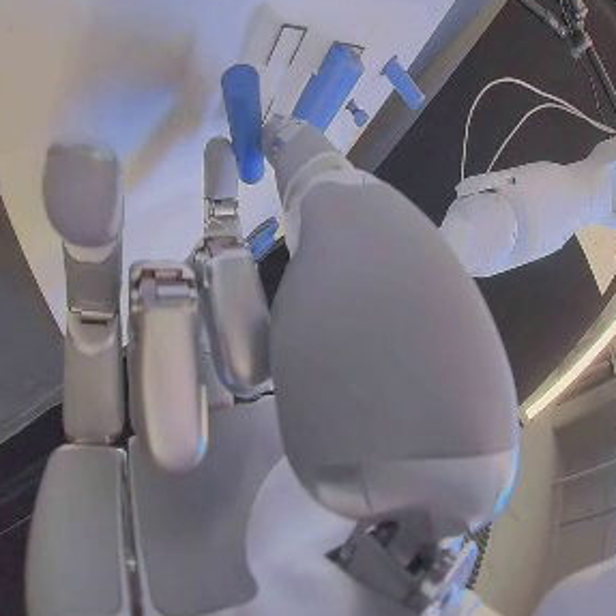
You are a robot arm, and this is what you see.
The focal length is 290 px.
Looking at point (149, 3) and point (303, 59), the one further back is point (303, 59).
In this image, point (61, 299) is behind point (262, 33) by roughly 0.039 m.
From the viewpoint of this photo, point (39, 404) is 0.259 m away.
